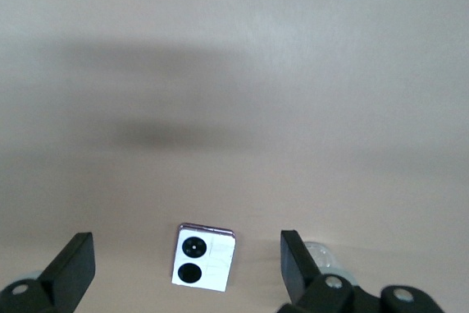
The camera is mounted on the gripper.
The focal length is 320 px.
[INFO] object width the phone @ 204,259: 75 millimeters
